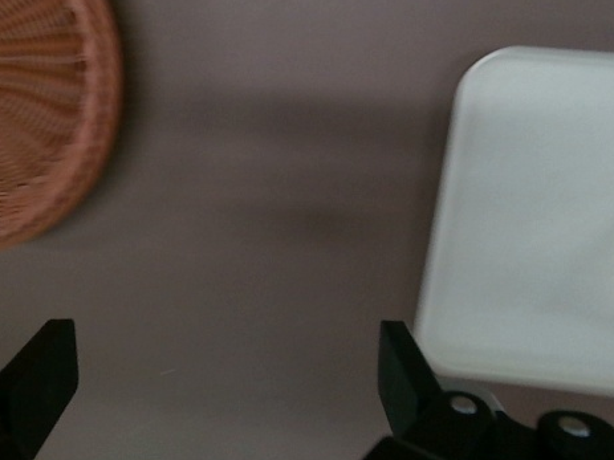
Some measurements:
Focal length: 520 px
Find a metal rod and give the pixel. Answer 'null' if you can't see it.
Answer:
null
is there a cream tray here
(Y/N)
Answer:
Y.
